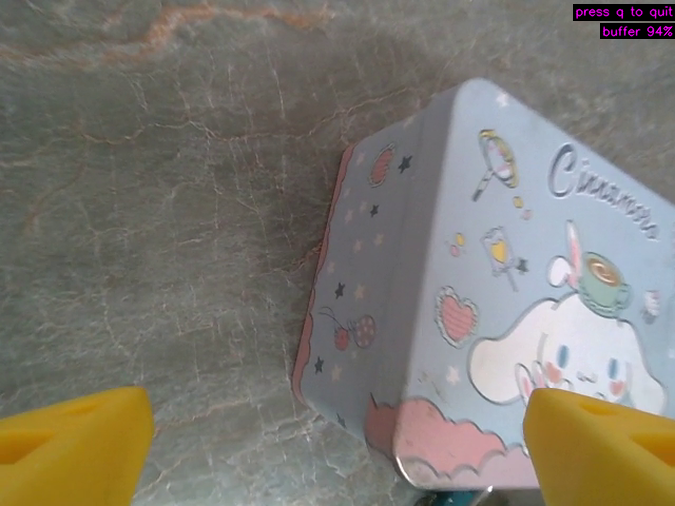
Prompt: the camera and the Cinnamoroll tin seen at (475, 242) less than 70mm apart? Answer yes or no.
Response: no

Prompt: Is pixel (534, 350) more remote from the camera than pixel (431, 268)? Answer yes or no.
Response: yes

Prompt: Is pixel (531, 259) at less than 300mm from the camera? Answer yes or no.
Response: yes

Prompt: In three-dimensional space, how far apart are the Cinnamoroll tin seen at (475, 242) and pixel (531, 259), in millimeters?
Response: 28

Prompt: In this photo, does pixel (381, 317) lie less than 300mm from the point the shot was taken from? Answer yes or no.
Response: yes

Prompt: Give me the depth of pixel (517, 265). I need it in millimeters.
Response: 140

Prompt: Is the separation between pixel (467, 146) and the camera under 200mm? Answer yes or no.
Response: yes

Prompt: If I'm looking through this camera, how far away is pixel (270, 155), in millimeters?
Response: 178

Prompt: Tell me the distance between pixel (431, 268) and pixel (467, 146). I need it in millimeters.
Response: 41

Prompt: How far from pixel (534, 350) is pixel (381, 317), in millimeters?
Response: 57

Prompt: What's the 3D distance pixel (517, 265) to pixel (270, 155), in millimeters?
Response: 107

